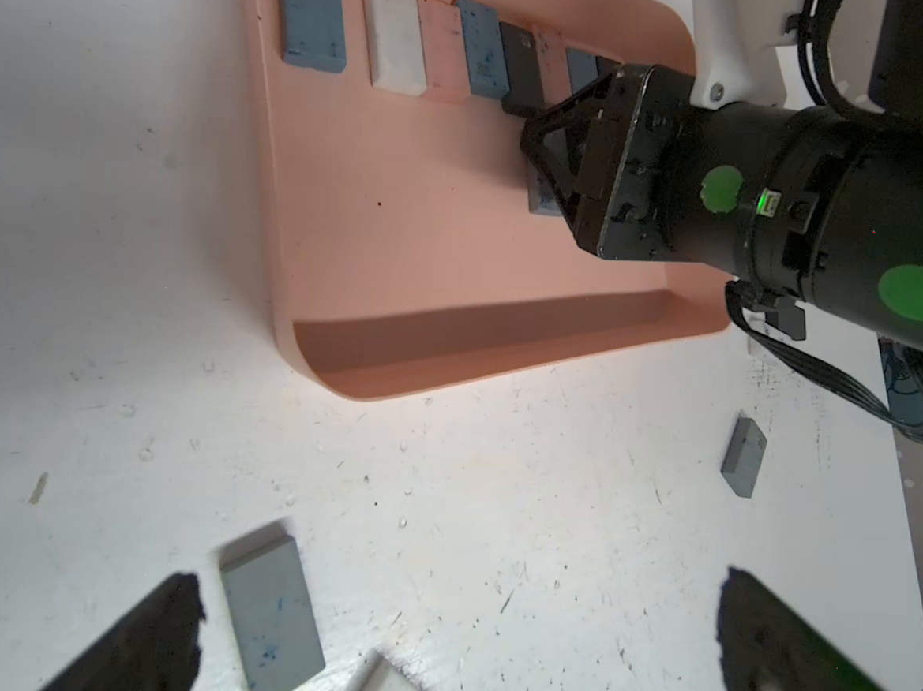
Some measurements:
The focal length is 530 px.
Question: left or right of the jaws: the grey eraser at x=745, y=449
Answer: Right.

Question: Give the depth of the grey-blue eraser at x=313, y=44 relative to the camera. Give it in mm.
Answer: Roughly 216 millimeters.

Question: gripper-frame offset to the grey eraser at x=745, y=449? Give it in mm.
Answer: Right by 197 millimeters, down by 162 millimeters and forward by 215 millimeters.

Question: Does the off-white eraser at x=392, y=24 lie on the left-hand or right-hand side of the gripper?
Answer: Left.

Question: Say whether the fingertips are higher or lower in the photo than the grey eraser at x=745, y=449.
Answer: Lower.

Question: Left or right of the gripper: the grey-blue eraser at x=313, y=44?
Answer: Left.

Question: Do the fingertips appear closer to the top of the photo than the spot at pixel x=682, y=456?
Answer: No.

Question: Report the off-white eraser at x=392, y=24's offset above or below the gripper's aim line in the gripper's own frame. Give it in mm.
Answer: Up by 82 millimeters.

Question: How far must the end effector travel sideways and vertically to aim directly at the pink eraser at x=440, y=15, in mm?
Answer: Left by 7 millimeters and up by 85 millimeters.

